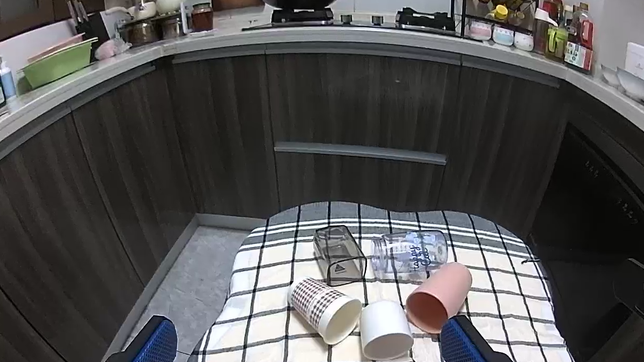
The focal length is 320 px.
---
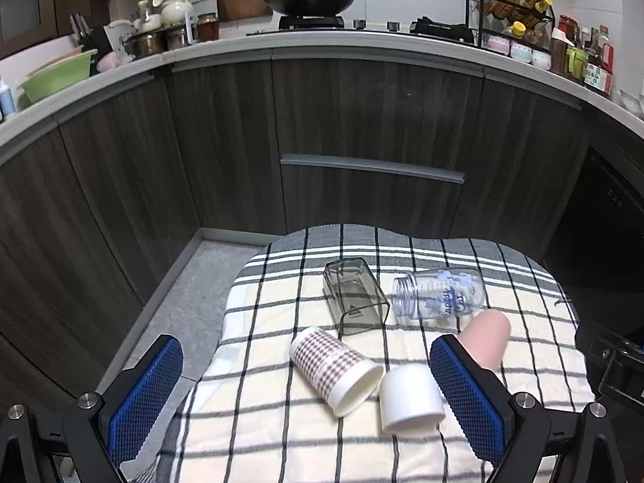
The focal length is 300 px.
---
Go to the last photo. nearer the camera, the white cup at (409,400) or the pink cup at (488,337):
the white cup
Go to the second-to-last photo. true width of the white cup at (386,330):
65 mm
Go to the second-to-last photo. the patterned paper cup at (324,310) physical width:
64 mm
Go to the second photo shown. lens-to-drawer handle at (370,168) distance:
888 mm
